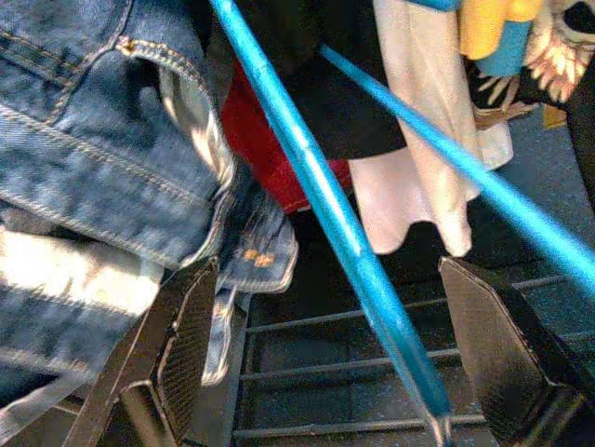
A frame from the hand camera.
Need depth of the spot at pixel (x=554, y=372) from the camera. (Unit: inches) Around 2.7 inches.
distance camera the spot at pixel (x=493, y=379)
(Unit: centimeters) Estimated at 8.5 centimeters.
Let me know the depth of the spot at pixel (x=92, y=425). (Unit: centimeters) Maybe 6.3 centimeters.
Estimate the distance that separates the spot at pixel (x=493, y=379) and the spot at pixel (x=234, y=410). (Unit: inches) About 34.0 inches apart.
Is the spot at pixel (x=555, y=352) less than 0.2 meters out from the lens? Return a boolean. true
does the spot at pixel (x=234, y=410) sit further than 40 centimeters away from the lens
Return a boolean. true
